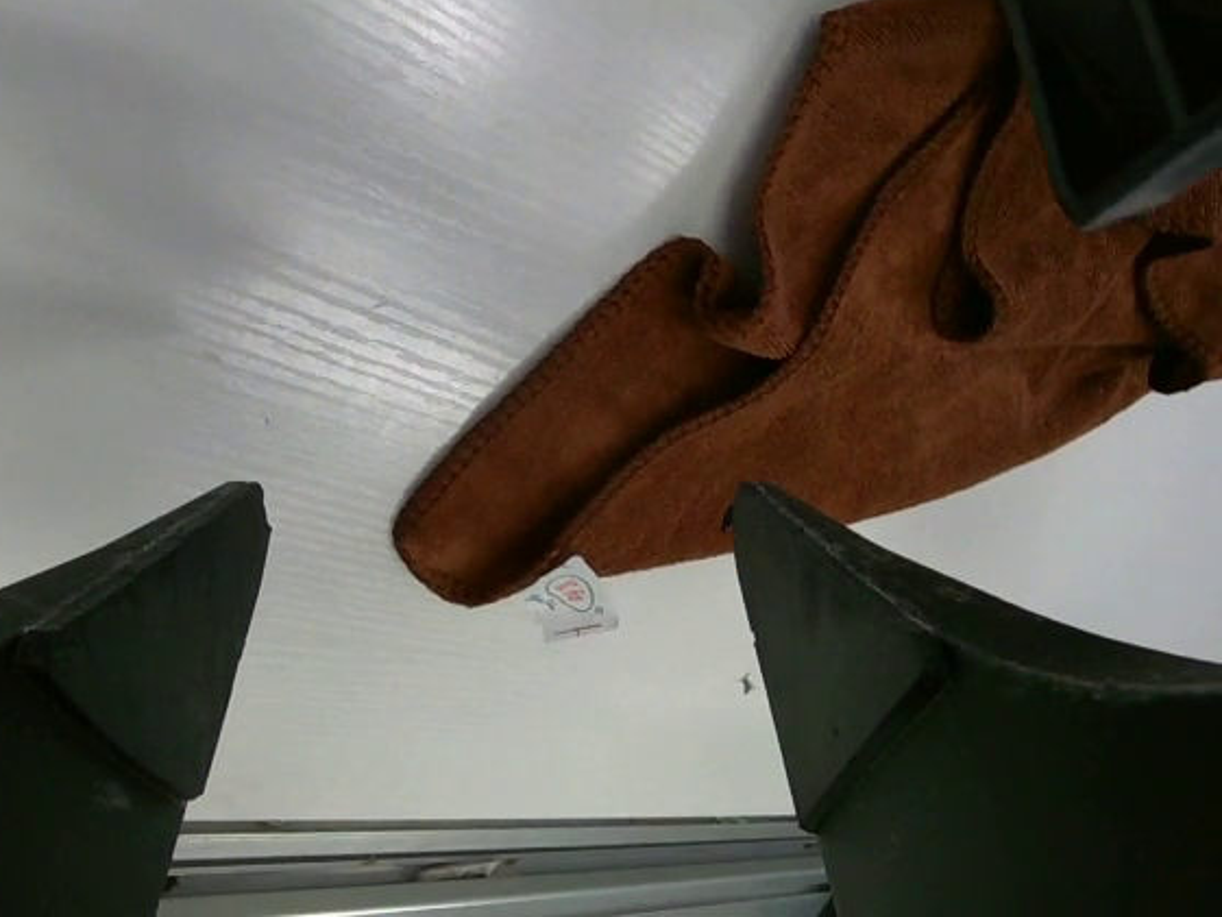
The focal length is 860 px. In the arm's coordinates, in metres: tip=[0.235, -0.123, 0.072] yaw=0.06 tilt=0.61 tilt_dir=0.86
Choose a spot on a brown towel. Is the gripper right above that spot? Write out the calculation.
Brown towel: pixel (933, 334)
Spot straight below the gripper: (387, 366)
Gap right in the picture ~ 0.169 m
Gap up in the picture ~ -0.017 m (measured parallel to the ground, though from here the point appears above the landing spot)
Picture right, in the arm's axes = (cos(yaw), sin(yaw)) = (cos(0.06), sin(0.06)) = (0.998, 0.060)
Picture up, in the arm's axes = (-sin(yaw), cos(yaw)) = (-0.060, 0.998)
Move = gap right * picture right + gap up * picture up = 0.169 * (0.998, 0.060) + (-0.017) * (-0.060, 0.998) = (0.170, -0.007) m
Goal = tip + move = (0.235, -0.123) + (0.170, -0.007) = (0.405, -0.130) m
Length of the move = sqrt(0.170**2 + (-0.007)**2) = 0.170 m
Lined up (within 0.02 m)? 0.170 >= 0.02, so no
